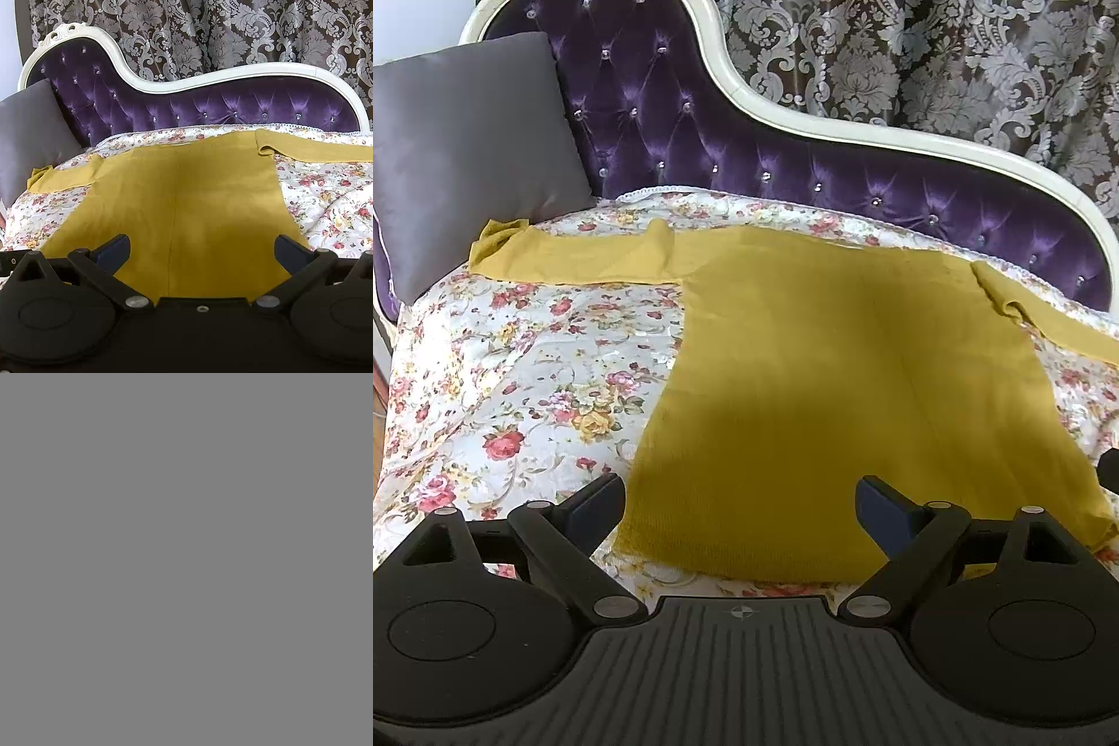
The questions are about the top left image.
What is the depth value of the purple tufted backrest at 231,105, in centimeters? around 61.2 centimeters
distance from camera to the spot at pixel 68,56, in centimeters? around 69.5 centimeters
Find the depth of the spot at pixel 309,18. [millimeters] around 394 millimeters
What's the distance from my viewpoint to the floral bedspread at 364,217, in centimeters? around 26.3 centimeters
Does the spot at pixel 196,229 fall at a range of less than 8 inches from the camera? nope
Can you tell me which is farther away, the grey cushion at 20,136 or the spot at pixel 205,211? the grey cushion at 20,136
